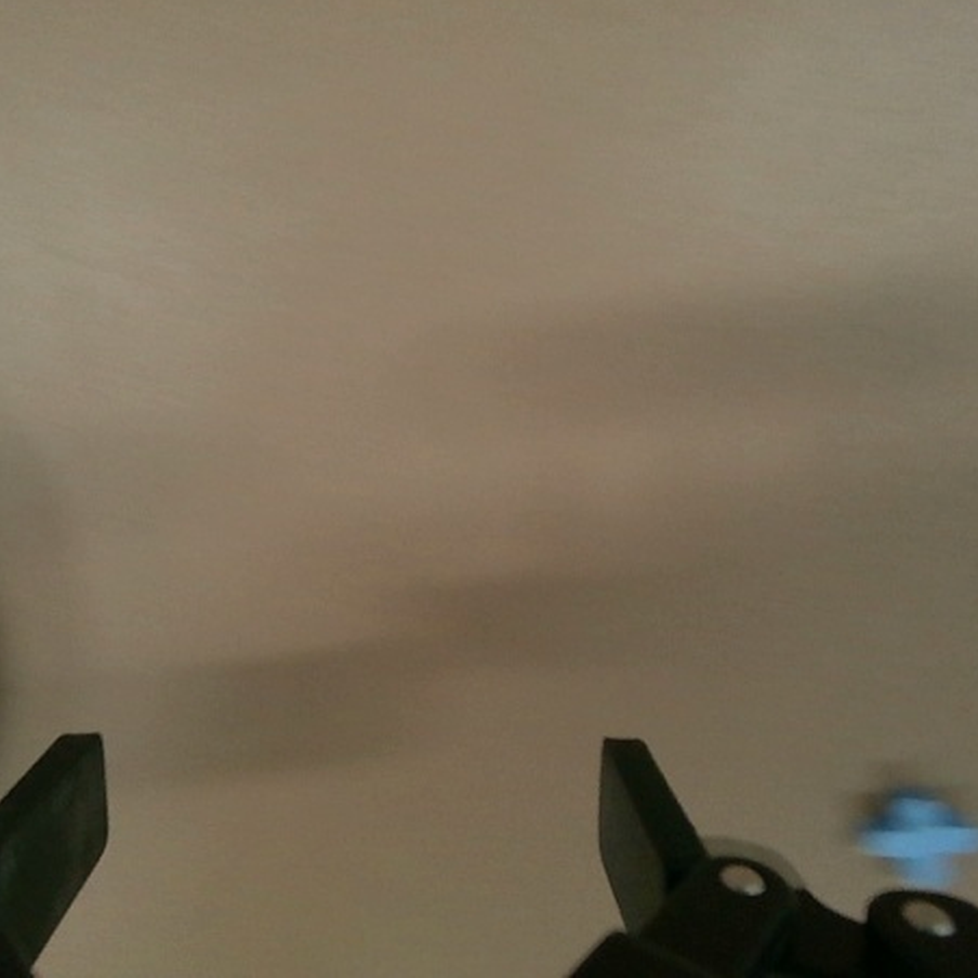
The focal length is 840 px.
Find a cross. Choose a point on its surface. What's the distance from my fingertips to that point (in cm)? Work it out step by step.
Where the fingertips would meet: at (352, 785), depth ≈ 16.4 cm
Cross: at (920, 831), depth ≈ 24.2 cm
Forward = object depth - fingertip depth = 24.2 - 16.4 = 7.8 cm
Right of the fingertips ≈ 16.0 cm
Down from the fingertips ≈ 4.4 cm
Total distance = sqrt(forward^2 + right^2 + down^2) = sqrt(7.8^2 + 16.0^2 + 4.4^2) = 18.3 cm
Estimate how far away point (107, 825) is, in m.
0.153
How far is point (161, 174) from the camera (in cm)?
22.4
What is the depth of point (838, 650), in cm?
24.0
